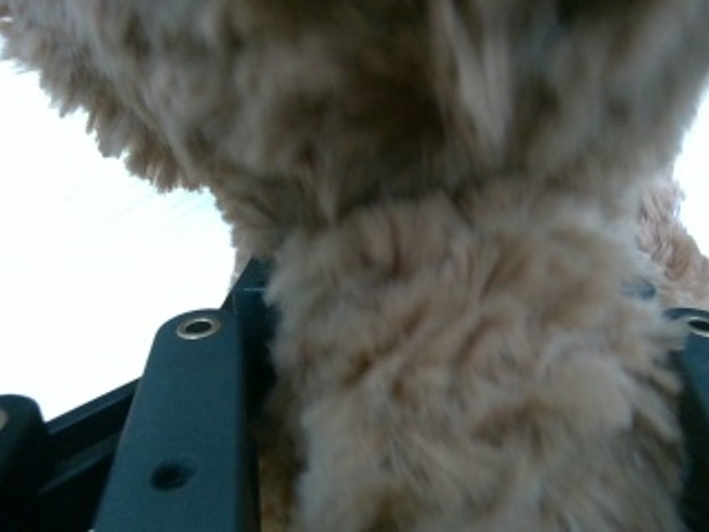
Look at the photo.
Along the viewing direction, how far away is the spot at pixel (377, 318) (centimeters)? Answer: 7.2 centimeters from the camera.
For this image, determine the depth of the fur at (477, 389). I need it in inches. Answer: The camera is 2.5 inches from the fur at (477, 389).
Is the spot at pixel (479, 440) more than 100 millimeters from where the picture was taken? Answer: nope
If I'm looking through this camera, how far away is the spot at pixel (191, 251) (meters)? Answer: Estimated at 0.216 meters.
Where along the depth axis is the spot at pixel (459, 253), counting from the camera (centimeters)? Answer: Maybe 7.2 centimeters.
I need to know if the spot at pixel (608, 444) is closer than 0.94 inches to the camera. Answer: nope
